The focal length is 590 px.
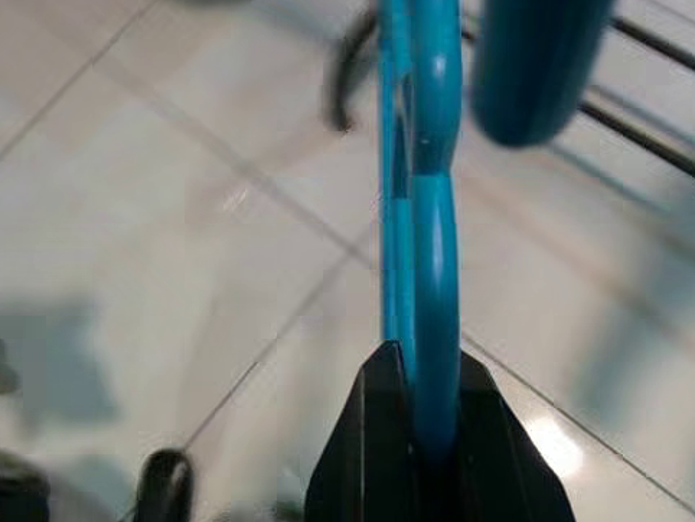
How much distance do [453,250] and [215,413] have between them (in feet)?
2.404

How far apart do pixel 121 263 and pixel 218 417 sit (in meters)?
0.271

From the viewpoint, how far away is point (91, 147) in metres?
0.910

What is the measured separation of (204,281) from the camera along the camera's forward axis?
81.9cm

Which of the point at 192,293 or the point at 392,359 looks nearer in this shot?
the point at 392,359

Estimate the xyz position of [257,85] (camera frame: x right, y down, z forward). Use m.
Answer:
(-0.134, -0.262, 0.896)

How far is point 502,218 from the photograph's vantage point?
0.745 metres

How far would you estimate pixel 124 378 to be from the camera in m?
0.795

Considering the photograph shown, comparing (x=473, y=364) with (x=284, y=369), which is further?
(x=284, y=369)

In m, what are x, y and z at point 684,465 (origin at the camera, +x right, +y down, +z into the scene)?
(0.369, 0.223, 0.614)

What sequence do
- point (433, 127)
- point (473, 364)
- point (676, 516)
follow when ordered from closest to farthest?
1. point (433, 127)
2. point (473, 364)
3. point (676, 516)

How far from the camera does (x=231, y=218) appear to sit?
0.840m

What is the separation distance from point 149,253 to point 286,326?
0.774 ft

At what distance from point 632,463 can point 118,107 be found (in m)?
0.861

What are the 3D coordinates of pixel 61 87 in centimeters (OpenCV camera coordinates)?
(-44.9, -27.2, 94.8)

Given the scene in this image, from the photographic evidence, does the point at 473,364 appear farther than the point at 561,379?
No

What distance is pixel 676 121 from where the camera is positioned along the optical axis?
737 mm

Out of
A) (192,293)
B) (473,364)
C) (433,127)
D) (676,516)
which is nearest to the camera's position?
(433,127)

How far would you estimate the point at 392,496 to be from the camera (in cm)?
6.3

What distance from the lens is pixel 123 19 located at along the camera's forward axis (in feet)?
3.175

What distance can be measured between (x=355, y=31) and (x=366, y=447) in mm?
742

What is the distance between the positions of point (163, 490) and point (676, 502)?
0.583 meters

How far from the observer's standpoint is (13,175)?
3.016 ft
